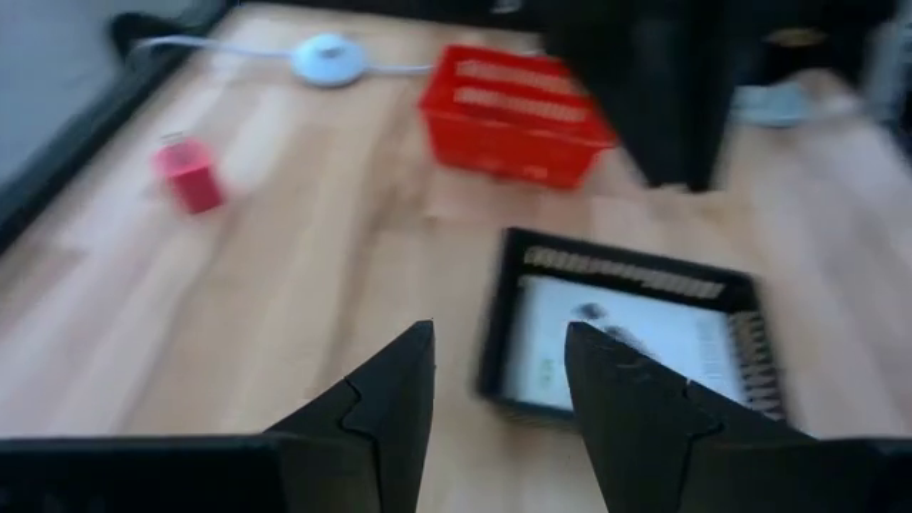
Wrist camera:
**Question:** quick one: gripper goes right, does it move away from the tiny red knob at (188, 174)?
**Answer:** yes

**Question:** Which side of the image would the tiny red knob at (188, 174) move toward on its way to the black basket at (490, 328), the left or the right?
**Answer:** right

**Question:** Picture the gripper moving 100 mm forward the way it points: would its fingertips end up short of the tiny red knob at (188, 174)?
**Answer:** yes

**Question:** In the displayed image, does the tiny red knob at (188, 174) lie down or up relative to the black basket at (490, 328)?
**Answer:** up

